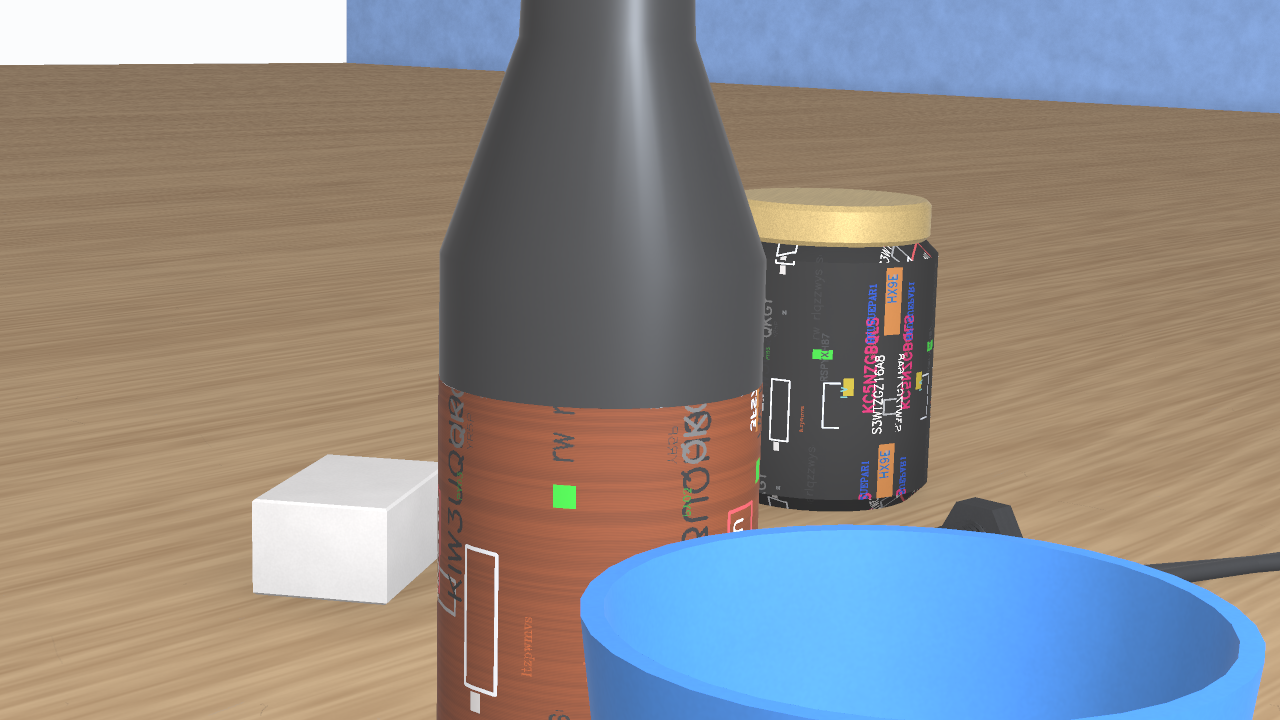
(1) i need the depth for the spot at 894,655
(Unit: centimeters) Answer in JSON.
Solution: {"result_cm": 28.9}
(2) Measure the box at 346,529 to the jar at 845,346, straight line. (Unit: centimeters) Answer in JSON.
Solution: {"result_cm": 20.7}
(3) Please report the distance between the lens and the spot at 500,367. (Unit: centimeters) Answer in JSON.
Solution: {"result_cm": 34.0}
